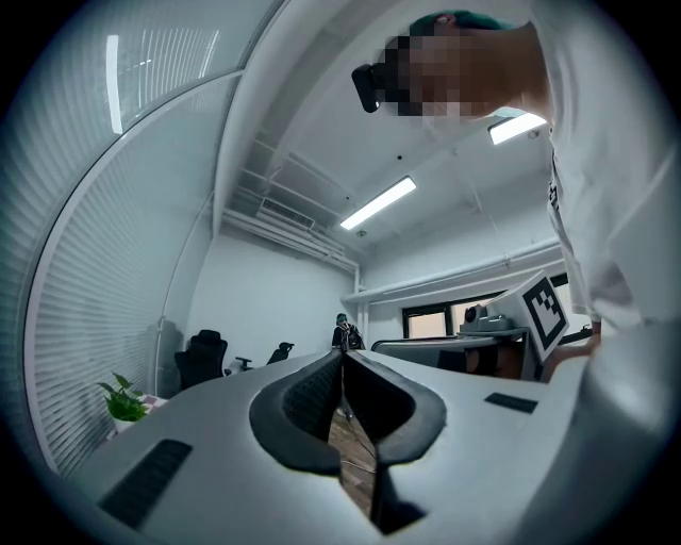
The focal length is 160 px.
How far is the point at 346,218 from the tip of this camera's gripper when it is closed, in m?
2.336

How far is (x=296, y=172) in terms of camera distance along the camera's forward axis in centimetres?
221.0

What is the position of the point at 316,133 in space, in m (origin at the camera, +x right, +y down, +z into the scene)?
(-0.295, -1.791, 1.665)

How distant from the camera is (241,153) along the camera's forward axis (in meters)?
1.446

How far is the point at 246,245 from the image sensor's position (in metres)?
2.552

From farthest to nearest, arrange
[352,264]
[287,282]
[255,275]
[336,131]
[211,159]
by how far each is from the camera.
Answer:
[352,264] > [287,282] > [255,275] > [336,131] > [211,159]

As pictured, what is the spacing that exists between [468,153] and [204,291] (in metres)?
4.149

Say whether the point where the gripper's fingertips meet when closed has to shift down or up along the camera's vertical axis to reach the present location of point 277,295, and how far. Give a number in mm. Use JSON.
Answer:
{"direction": "down", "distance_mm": 360}

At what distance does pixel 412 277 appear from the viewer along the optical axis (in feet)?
9.088

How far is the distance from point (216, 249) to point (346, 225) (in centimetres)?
211.9

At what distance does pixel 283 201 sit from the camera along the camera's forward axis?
2697 mm

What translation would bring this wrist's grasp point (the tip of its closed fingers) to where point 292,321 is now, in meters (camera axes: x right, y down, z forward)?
(-0.864, 0.850, 2.641)

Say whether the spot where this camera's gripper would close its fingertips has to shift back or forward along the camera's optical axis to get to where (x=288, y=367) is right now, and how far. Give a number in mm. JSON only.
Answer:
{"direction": "back", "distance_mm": 33}

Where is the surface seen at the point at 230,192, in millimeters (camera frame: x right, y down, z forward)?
(-1571, -1156, 1895)

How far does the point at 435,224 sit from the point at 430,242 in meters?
0.377

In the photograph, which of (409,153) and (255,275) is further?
(255,275)

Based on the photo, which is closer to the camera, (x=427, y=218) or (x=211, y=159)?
(x=211, y=159)

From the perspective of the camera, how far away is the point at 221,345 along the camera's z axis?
187.0 cm

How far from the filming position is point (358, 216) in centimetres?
219.3

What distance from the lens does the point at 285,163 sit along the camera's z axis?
2057 millimetres

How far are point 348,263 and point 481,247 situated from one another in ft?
8.166

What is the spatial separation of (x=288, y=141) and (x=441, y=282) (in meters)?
2.850

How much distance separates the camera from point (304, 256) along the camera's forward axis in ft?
10.830

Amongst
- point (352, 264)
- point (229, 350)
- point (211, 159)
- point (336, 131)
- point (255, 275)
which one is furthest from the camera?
point (352, 264)

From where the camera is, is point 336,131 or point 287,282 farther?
point 287,282

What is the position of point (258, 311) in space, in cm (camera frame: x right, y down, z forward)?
(-133.9, 64.7, 242.1)

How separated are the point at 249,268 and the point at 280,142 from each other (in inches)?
78.05
